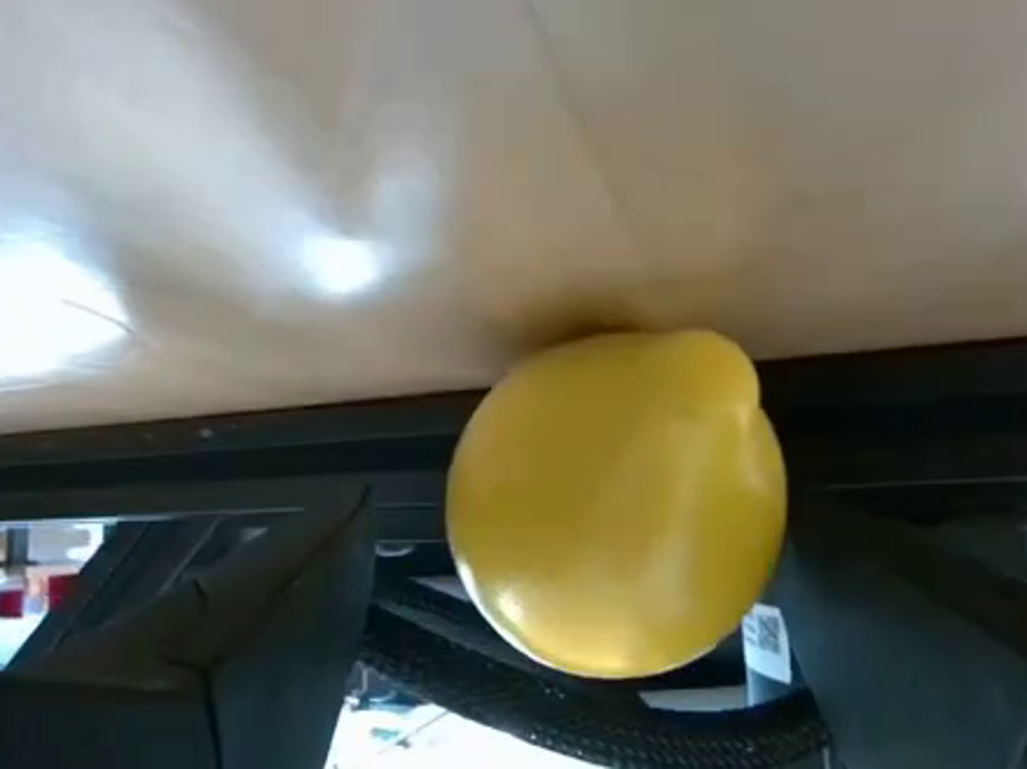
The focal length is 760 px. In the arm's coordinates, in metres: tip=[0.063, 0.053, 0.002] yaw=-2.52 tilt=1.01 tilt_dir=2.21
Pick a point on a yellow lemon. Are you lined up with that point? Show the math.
Yellow lemon: pixel (621, 529)
Spot straight below the gripper: (560, 335)
Offset right in the picture ≈ 0.005 m
Offset up in the picture ≈ 0.015 m (measured parallel to the ground, though from here the point appears below the landing spot)
Picture right, in the arm's axes = (cos(yaw), sin(yaw)) = (cos(-2.52), sin(-2.52)) = (-0.813, -0.582)
Picture up, in the arm's axes = (-sin(yaw), cos(yaw)) = (0.582, -0.813)
Move = offset right * picture right + offset up * picture up = 0.005 * (-0.813, -0.582) + 0.015 * (0.582, -0.813) = (0.005, -0.015) m
Target = tip + move = (0.063, 0.053) + (0.005, -0.015) = (0.068, 0.038) m
Length of the move = sqrt(0.005^2 + (-0.015)^2) = 0.016 m
Lined up (within 0.02 m)? 0.016 < 0.02, so yes
